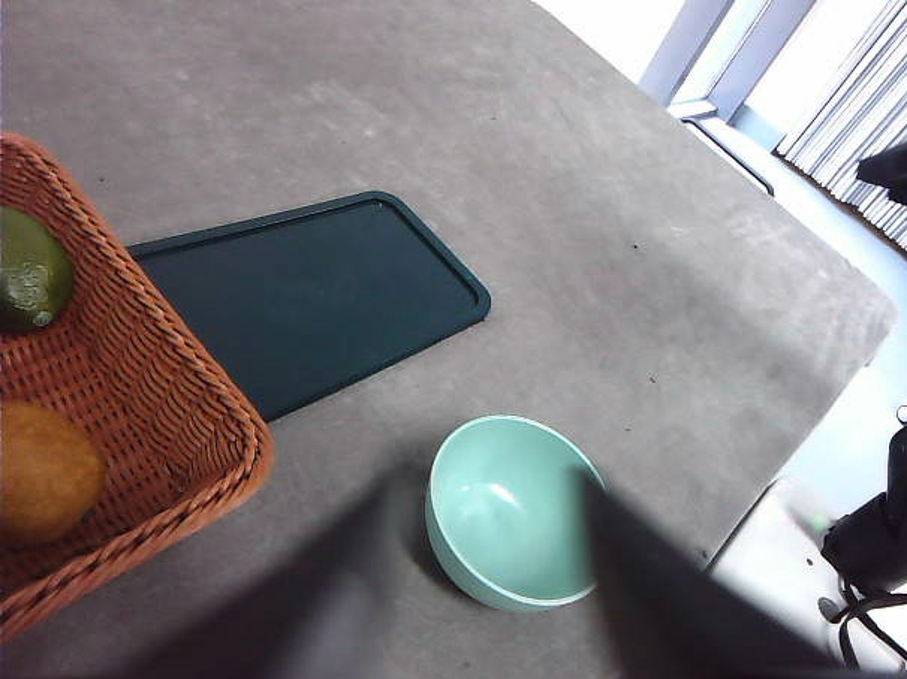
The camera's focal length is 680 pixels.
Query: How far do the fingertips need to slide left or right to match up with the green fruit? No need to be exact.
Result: 25 centimeters left, more or less.
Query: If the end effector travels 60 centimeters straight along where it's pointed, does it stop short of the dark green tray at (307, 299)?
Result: no
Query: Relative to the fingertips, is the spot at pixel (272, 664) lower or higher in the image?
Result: The spot at pixel (272, 664) is lower in the image.
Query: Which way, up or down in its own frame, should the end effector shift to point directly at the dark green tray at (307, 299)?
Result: It's down in the gripper's frame.
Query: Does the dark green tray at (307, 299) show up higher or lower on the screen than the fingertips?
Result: In the picture, the dark green tray at (307, 299) appears higher than the fingertips.
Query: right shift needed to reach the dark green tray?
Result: no
